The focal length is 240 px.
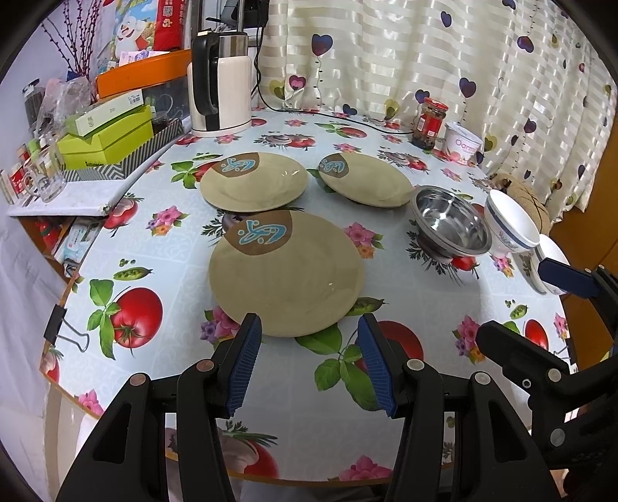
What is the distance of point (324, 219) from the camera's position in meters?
0.27

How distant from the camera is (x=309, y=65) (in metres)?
0.46

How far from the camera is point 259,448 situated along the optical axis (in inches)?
5.18

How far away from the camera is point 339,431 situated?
0.14 m

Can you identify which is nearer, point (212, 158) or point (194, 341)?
point (194, 341)

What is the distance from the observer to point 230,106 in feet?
1.29

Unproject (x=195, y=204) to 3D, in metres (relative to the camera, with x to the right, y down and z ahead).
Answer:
(-0.148, -0.073, 0.287)

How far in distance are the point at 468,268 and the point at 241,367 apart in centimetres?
29.9

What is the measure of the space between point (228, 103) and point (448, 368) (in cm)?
55.1

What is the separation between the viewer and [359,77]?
1.553ft

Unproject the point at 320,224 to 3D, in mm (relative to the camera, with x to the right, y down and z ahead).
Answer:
(15, -39, 264)

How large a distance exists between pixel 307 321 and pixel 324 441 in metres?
0.10

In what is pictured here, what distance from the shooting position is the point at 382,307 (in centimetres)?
21.8

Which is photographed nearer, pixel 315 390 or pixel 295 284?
pixel 315 390

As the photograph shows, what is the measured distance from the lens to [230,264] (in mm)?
223

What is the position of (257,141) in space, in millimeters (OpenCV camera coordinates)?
(-97, -230, 418)

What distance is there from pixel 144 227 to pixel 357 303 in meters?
0.27

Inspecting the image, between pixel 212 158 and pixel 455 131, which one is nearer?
pixel 212 158

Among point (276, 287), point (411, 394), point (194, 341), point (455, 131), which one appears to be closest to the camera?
point (411, 394)

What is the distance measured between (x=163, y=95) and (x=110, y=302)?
0.54 meters

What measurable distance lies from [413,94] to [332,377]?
0.68m

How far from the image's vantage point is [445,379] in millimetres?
70

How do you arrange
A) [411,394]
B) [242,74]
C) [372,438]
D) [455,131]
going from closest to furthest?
1. [411,394]
2. [372,438]
3. [242,74]
4. [455,131]
